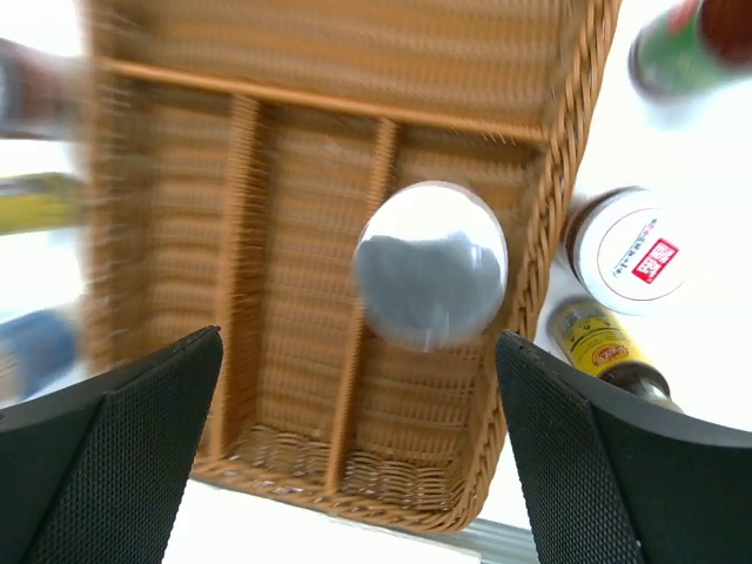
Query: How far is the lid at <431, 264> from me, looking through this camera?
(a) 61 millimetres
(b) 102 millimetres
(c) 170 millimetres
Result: (c)
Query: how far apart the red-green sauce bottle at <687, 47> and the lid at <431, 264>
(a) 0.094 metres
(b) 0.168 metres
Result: (b)
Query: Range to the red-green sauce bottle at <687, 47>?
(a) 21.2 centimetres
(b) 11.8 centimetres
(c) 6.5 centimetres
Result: (a)
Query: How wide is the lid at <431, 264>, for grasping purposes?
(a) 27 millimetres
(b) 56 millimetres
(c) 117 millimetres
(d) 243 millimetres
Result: (b)
